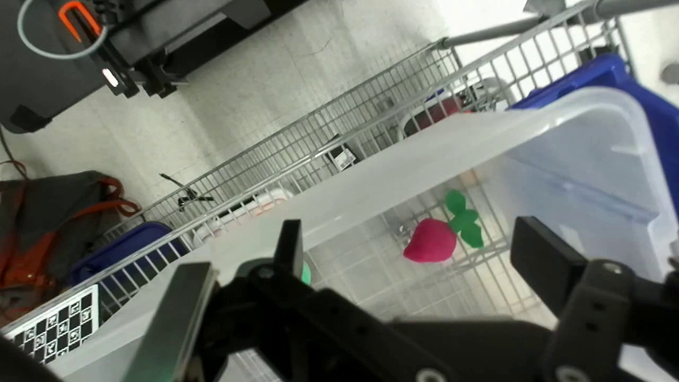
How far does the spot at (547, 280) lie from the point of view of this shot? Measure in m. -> 0.14
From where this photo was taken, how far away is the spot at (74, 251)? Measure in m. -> 1.08
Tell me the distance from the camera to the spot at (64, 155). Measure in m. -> 1.26
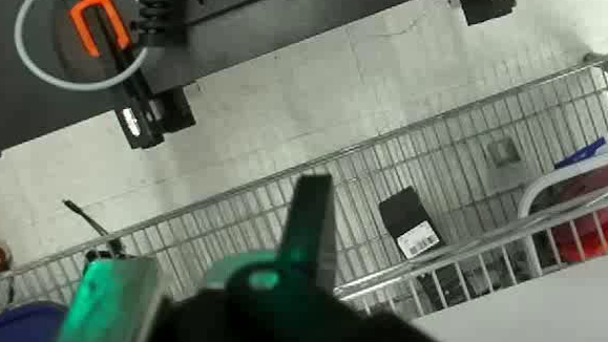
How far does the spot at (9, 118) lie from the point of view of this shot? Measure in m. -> 0.60
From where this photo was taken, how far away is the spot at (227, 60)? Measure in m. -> 0.58
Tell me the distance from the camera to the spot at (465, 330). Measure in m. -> 0.59
